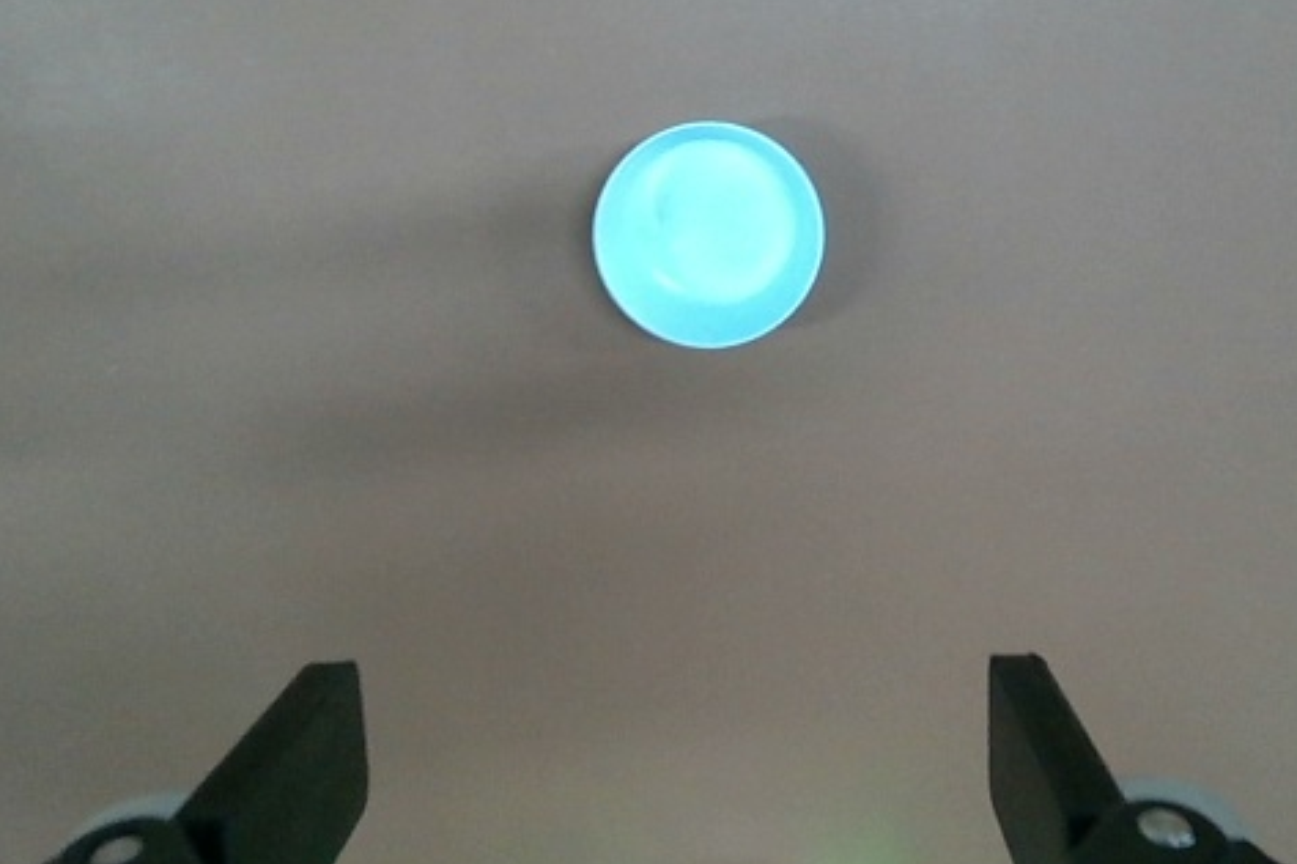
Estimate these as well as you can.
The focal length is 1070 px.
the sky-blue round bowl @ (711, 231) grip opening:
12 centimetres
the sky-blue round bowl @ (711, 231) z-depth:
58 centimetres
